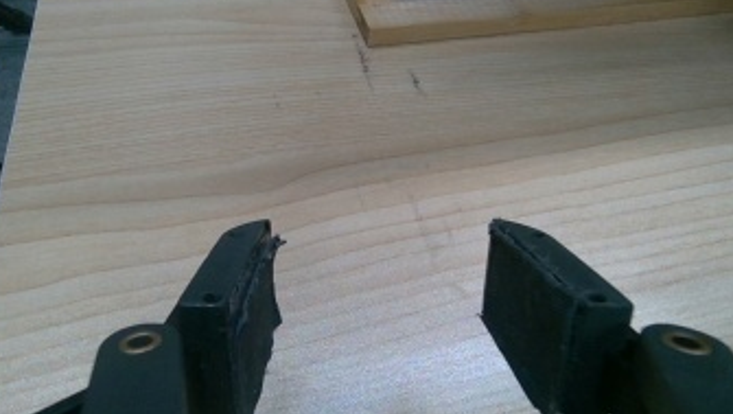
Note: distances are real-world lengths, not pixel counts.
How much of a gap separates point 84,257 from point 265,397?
7.8 cm

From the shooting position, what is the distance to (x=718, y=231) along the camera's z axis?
186 mm

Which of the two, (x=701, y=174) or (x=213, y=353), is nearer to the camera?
(x=213, y=353)

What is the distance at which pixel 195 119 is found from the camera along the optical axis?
193 millimetres

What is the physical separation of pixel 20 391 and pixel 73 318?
0.077ft

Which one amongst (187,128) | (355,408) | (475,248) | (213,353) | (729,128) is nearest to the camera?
(213,353)

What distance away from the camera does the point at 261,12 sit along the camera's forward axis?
0.243 meters

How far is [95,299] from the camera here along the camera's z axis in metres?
0.142

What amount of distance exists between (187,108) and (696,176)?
0.211m

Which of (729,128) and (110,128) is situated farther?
(729,128)

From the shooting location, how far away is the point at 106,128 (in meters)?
0.186

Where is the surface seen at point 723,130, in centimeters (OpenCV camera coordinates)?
(15.6, -3.3, 22.1)

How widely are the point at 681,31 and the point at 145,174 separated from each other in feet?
0.907

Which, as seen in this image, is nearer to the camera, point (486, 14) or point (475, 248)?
point (475, 248)

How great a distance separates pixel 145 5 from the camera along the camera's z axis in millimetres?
238

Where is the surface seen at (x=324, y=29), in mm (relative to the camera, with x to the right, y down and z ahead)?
(-21, -87, 238)

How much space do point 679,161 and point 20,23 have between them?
4.795ft

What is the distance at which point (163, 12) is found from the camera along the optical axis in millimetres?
236

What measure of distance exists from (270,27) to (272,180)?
0.098 meters

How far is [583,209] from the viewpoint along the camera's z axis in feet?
0.609

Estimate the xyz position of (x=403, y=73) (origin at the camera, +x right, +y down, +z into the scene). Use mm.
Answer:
(17, -61, 224)

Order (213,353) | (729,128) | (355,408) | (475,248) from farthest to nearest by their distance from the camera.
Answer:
(729,128), (475,248), (355,408), (213,353)

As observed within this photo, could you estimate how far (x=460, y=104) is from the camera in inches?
8.44
